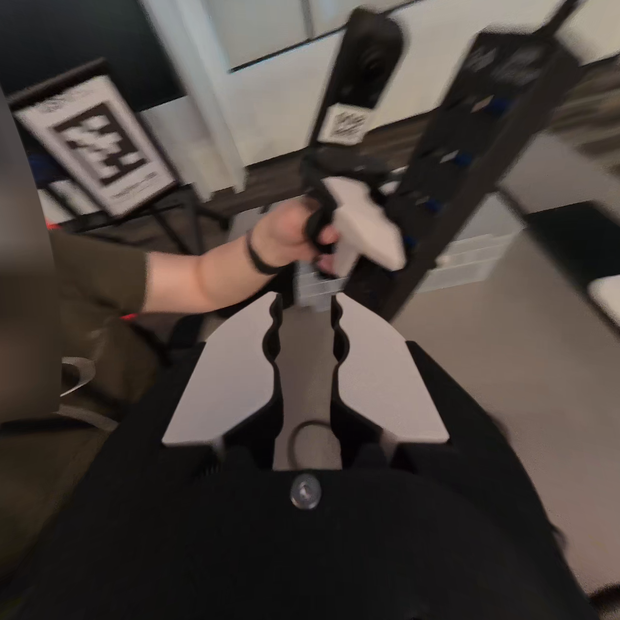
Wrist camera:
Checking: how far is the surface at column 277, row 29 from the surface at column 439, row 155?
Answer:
Close to 109.6 in.
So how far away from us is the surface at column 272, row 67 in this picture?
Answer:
Maybe 83.3 in.
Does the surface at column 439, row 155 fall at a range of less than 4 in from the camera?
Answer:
No.
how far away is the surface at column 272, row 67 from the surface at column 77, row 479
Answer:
It comes to 111.2 in.
